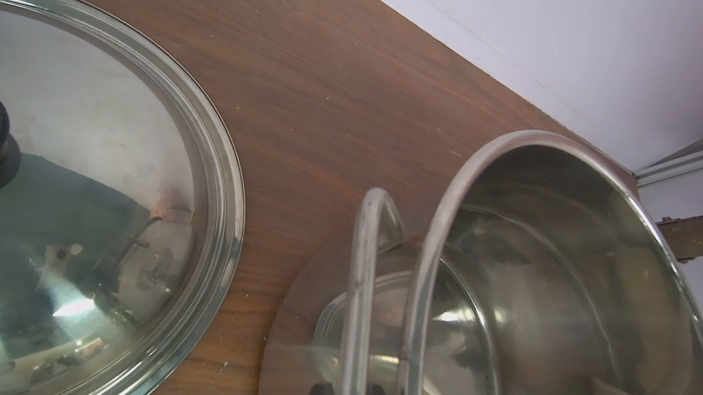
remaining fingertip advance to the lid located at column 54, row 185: 91 mm
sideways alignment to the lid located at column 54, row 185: left: 147 mm
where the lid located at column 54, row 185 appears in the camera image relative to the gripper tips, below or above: above
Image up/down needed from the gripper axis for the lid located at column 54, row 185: up
